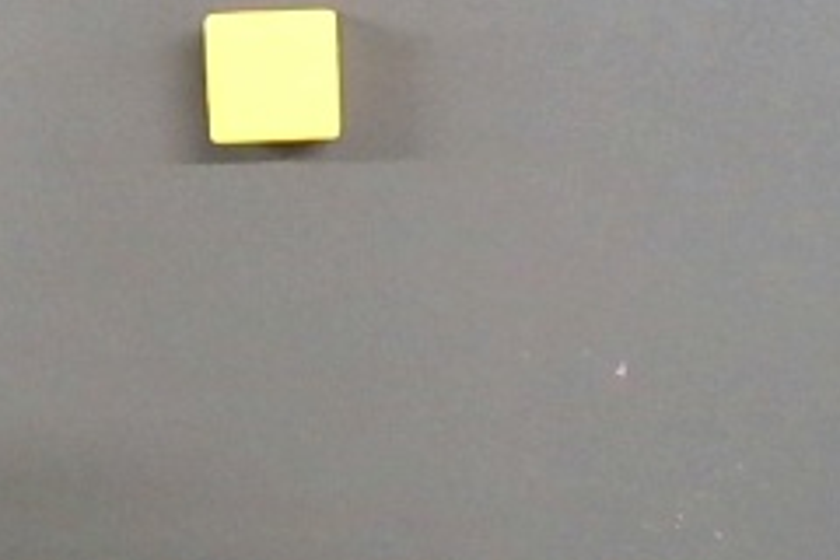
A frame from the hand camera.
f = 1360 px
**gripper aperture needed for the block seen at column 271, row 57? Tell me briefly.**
Around 4.9 centimetres across.

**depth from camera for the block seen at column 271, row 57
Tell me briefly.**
Somewhere near 51.4 centimetres.

